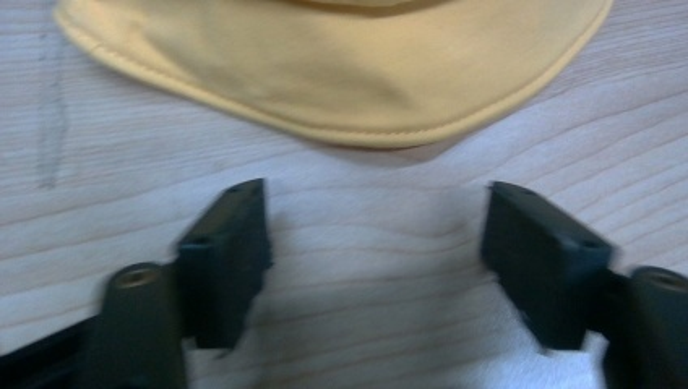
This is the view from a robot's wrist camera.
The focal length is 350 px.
Q1. What distance separates the spot at pixel <276, 42> from the camera? Use cm.
A1. 10.0 centimeters

Q2. What distance separates the spot at pixel <213, 117> from the camera? Use cm.
A2. 12.2 centimeters

Q3. What distance separates the spot at pixel <343, 138> from the camera? Use cm.
A3. 11.3 centimeters

Q4. What distance separates the spot at pixel <51, 70> from the camera? Use cm.
A4. 12.8 centimeters

Q5. What distance separates the spot at pixel <78, 164> from the camera? Use cm.
A5. 11.6 centimeters

Q6. What distance separates the spot at pixel <507, 260> from the camera? Use cm.
A6. 8.1 centimeters

Q7. I need to know if the spot at pixel <425, 122> is closer than 22 centimeters to the camera. True or false?
A7. true

Q8. Give an estimate of the distance between the spot at pixel <343, 138> and the spot at pixel <213, 117>. Use cm.
A8. 4.7 centimeters

